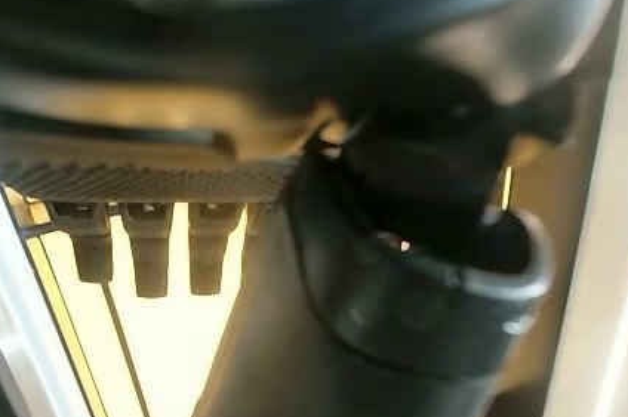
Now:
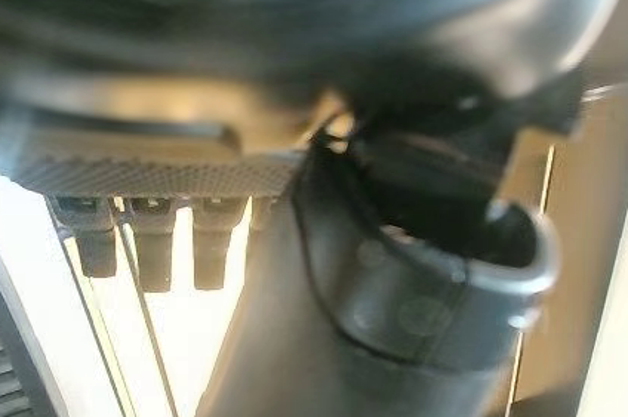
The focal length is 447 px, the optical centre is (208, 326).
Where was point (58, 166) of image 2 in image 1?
on the gripper
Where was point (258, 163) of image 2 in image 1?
on the gripper
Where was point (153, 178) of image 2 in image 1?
on the gripper
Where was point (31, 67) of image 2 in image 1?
on the gripper
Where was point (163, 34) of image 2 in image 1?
on the gripper
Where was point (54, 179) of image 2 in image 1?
on the gripper
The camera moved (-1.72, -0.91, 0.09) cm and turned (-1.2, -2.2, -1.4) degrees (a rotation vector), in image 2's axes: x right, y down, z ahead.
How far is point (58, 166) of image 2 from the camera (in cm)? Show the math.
Match in image 1: it moves with the camera, so can't triangulate
Depth ≈ 6.6 cm
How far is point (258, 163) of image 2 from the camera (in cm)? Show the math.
Match in image 1: it moves with the camera, so can't triangulate
Depth ≈ 6.2 cm
